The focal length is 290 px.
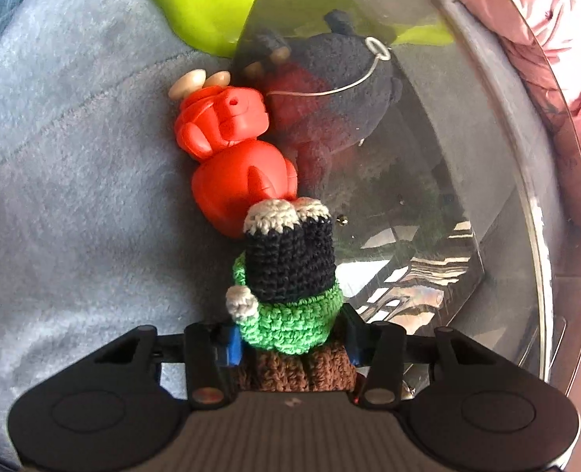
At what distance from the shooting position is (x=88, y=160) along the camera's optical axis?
12.9 centimetres

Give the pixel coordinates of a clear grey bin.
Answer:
(468, 153)

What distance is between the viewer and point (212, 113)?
5.17 inches

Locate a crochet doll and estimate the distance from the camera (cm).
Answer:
(288, 283), 10.9 cm

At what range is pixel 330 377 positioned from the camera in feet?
0.349

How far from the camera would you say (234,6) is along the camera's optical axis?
15.9cm

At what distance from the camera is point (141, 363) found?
0.211 ft

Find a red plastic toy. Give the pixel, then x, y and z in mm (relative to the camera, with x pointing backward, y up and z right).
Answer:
[229,158], at (-131, 36, -28)

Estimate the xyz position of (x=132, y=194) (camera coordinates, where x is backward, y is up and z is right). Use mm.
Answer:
(-140, 23, -84)

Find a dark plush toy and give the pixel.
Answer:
(347,68)

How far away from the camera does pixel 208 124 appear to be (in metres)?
0.132

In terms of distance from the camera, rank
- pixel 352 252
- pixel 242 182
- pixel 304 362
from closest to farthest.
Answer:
pixel 304 362
pixel 242 182
pixel 352 252

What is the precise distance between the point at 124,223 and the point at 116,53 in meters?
0.112

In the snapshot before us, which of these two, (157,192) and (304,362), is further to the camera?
(157,192)

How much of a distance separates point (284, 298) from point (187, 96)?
12.0 centimetres

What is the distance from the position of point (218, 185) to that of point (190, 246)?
4.1 cm

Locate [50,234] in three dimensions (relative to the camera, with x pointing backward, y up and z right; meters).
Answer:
(-0.117, 0.002, -0.127)

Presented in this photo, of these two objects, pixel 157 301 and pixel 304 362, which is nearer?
pixel 304 362

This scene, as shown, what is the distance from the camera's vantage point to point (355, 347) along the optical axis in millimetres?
95

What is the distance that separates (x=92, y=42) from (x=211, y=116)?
11.3 centimetres

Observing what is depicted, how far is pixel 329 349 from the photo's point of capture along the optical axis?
0.364ft
